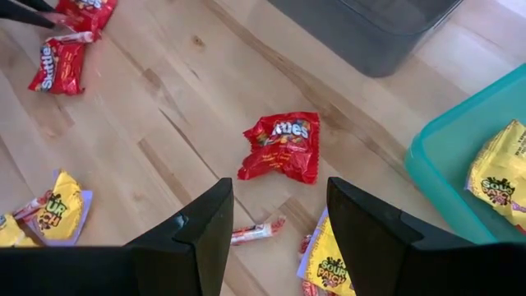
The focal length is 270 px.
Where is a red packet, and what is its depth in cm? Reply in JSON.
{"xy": [280, 147], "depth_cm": 23.5}
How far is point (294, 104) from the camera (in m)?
0.27
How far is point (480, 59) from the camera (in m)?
0.24
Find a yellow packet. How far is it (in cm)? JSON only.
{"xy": [497, 178], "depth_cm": 20.2}
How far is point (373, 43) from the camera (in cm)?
22.0
